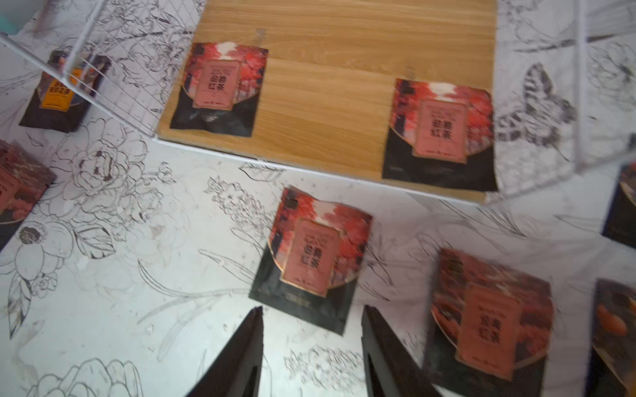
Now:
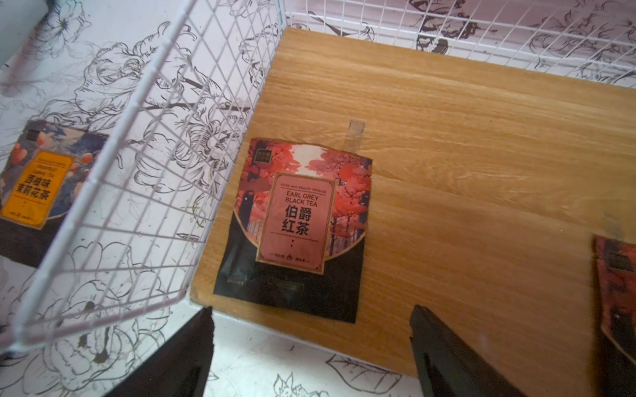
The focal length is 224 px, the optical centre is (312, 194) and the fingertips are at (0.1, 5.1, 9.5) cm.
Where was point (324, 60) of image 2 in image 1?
out of view
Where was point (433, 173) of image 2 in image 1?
[305, 53]
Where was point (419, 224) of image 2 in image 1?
[293, 82]
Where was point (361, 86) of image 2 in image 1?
[265, 7]
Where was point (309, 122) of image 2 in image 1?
[231, 32]
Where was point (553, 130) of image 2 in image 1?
[383, 21]
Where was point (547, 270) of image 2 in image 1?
[365, 100]
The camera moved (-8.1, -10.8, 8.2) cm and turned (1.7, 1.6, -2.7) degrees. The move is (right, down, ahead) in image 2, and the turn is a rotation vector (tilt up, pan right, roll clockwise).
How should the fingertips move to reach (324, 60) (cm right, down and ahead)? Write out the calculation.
In image 1: out of view, so can't triangulate
Depth by eye ≈ 16.4 cm
Right of the camera ≈ 0.9 cm
Down from the camera ≈ -9.2 cm
From the fingertips = (right, down, depth) - fingertips = (0.9, -9.2, 16.4) - (0.1, 5.1, 9.5) = (0.8, -14.3, 6.9) cm
Would closing now pinch that exact spot? no
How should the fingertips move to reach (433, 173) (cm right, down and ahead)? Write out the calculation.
In image 1: (305, 53)
Lens distortion: small
Without the rotation = (305, 53) rotated by (-1.7, -1.6, 2.7) degrees = (305, 62)
Parallax in x = 305 - 433 = -128 px
Pixels from centre = 305 - 312 = -7 px
Depth = (focal length · move right - pixels from centre · move ahead) / parallax = (224 · (-8.1) - (-7) · 8.2) / (-128) = (-1814.4 - (-57.4)) / (-128) = -1757 / (-128) = 13.7 cm
Right of the camera = (x - centre x) · depth / focal length = (433 - 312) · 13.7 / 224 = 7.4 cm
Down from the camera = (y - centre y) · depth / focal length = (173 - 194) · 13.7 / 224 = -1.3 cm
From the fingertips = (right, down, depth) - fingertips = (7.4, -1.3, 13.7) - (0.1, 5.1, 9.5) = (7.3, -6.4, 4.2) cm
Would closing now pinch that exact spot? no
